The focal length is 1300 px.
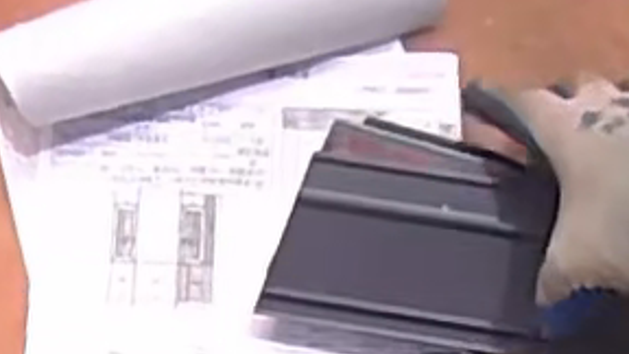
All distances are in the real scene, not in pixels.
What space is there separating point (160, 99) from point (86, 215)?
0.230 ft

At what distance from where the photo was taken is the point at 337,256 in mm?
590

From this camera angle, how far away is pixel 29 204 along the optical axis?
2.077ft

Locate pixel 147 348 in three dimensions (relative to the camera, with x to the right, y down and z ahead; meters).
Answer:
(-0.080, 0.082, 0.617)

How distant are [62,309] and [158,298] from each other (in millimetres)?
46

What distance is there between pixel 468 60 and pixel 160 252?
18.4 centimetres

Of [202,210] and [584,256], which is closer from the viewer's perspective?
[584,256]

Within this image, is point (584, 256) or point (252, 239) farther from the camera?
point (252, 239)

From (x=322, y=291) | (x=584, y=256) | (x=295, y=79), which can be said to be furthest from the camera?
(x=295, y=79)

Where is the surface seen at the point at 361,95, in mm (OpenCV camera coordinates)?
(23, -41, 654)

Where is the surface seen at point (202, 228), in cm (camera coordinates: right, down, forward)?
(-5.5, 2.5, 63.7)

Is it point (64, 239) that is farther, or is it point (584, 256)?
point (64, 239)

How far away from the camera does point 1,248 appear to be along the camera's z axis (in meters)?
0.627

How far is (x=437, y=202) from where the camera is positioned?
0.599 metres

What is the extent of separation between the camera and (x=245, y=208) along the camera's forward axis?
64.1cm

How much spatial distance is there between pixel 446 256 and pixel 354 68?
0.399 ft

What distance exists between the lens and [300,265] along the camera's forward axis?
0.590 meters

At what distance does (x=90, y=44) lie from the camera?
60.1 cm

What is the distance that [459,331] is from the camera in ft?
1.963

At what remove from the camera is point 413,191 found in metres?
0.600

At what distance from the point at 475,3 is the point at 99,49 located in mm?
201

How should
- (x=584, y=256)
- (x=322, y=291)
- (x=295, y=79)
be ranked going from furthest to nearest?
(x=295, y=79) → (x=322, y=291) → (x=584, y=256)

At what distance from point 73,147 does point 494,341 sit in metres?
0.225
